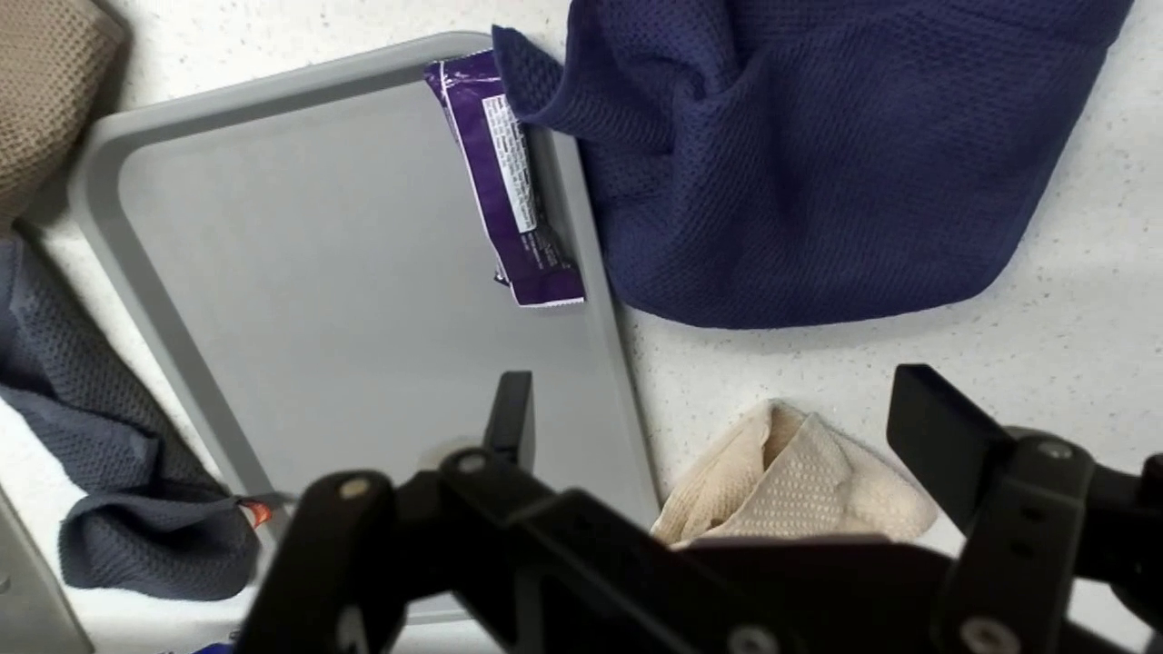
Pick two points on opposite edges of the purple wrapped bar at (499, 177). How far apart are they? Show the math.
Real size: about 14.5 cm
Opposite edges: (453, 58), (549, 305)
Size in the image = sqrt((549 - 453)^2 + (305 - 58)^2) = 265 px
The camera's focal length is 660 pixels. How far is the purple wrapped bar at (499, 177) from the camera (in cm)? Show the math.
Distance from the camera = focal length * real size / size in the image = 660 * 14.5 / 265 = 36.1 cm
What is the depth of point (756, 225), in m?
0.341
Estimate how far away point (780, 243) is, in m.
0.353
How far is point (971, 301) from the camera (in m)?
0.389
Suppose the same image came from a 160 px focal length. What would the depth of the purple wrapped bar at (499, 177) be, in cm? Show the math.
Distance from the camera = focal length * real size / size in the image = 160 * 14.5 / 265 = 8.8 cm
